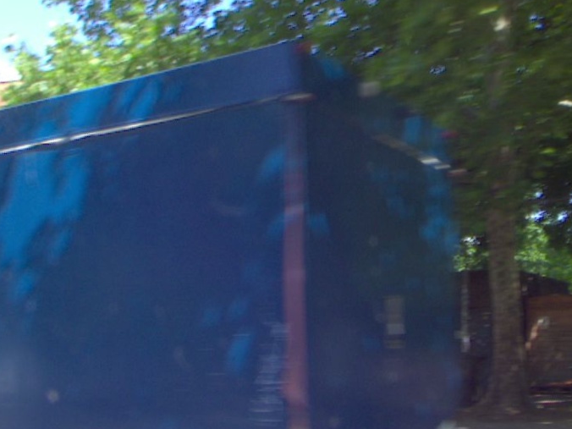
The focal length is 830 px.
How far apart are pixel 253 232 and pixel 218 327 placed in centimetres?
60

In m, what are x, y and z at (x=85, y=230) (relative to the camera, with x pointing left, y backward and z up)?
(1.37, -5.79, -0.11)

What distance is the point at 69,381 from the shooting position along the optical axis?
573 cm

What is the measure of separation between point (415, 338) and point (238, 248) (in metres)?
1.73

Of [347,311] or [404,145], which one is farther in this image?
[404,145]

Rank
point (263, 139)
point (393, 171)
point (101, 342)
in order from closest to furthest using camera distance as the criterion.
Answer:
point (263, 139), point (101, 342), point (393, 171)

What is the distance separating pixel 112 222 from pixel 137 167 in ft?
1.31

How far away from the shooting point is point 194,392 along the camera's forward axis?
5.14 m

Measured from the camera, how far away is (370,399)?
538 centimetres

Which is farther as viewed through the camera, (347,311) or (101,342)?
(101,342)

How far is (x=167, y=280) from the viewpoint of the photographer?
5.36 m

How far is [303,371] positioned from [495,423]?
9381 millimetres

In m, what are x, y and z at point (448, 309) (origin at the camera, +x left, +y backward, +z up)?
(-1.32, -6.65, -0.73)

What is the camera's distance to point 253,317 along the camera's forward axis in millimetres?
4965

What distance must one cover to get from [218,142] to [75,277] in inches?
56.9

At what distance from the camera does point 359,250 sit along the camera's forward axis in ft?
17.8

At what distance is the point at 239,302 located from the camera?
504 centimetres

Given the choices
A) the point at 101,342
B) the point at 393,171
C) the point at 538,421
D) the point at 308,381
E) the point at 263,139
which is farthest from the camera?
the point at 538,421

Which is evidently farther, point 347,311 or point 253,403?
point 347,311

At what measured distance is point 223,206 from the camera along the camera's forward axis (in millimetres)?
5171

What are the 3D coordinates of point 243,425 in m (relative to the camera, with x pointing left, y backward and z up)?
(0.26, -4.90, -1.21)

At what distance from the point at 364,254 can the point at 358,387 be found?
0.84m

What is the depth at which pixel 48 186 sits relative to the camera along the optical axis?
6054 millimetres
